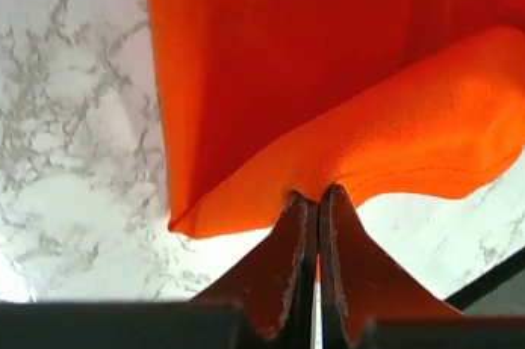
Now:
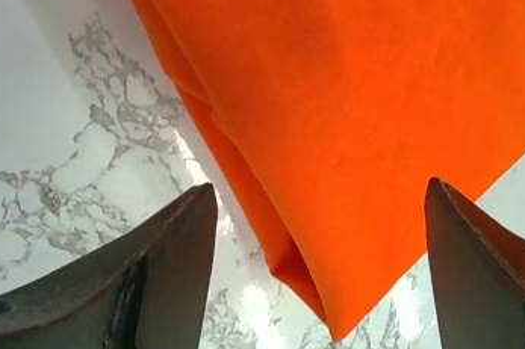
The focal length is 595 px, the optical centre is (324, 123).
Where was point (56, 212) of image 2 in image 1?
out of view
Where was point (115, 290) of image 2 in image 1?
on the gripper
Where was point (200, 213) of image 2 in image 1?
on the gripper
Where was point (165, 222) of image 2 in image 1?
on the gripper
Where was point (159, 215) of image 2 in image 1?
on the gripper
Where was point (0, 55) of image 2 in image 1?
out of view
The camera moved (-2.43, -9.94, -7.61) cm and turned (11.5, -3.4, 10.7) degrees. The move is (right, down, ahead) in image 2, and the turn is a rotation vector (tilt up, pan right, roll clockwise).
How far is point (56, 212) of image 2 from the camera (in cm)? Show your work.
Same point in image 1: out of view, so can't triangulate
Depth ≈ 18.2 cm
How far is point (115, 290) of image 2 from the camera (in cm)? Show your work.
Same point in image 1: it moves with the camera, so can't triangulate
Depth ≈ 8.3 cm
